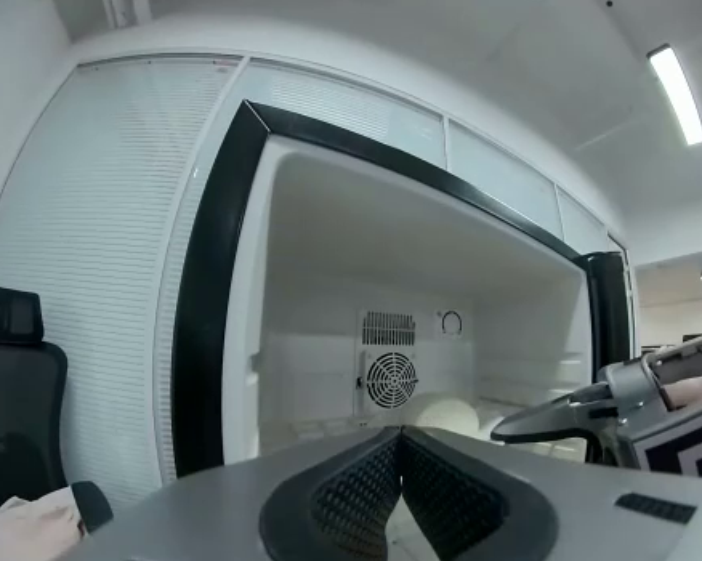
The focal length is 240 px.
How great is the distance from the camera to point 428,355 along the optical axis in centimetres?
35.2

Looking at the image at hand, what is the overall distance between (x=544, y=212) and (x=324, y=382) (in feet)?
5.81

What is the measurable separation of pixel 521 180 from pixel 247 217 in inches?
69.38

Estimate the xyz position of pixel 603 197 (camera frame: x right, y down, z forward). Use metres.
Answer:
(2.714, -1.049, 1.762)

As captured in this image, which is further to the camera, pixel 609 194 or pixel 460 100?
pixel 609 194

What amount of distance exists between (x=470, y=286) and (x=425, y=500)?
0.959ft

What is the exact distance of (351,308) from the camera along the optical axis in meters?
0.33

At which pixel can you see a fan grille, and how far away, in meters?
(388, 380), 0.317 meters

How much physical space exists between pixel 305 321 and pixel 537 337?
32.2 centimetres

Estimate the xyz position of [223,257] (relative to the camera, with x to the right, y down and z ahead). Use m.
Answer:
(-0.054, -0.011, 0.101)

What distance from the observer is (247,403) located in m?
0.10

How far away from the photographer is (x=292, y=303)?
30.6 cm

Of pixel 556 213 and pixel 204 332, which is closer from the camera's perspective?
pixel 204 332

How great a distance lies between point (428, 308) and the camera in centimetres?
37.2

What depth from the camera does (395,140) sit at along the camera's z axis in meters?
1.05

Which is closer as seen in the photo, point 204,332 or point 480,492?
point 480,492

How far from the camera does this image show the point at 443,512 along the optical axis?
0.199 feet

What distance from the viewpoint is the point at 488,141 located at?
1.27 metres

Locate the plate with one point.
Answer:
[449, 419]
